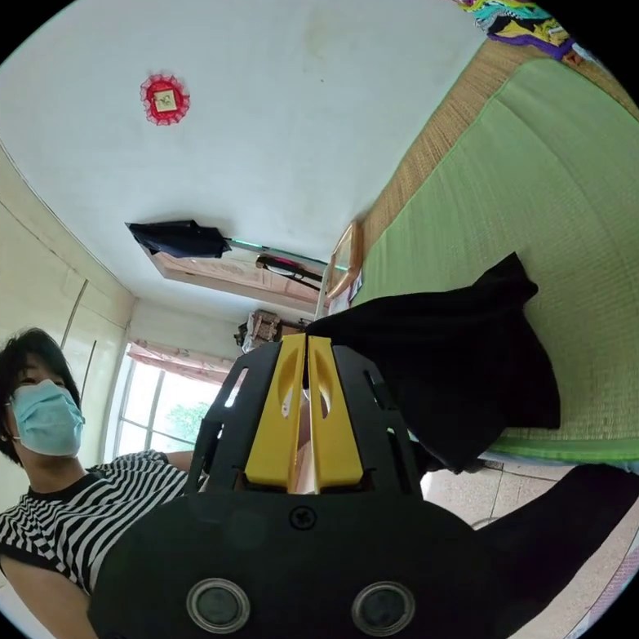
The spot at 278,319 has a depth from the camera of 3.82 metres.
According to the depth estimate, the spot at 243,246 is 2.08 metres from the camera.
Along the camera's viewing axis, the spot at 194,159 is 1.15 metres out.
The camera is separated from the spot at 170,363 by 4.27 metres.
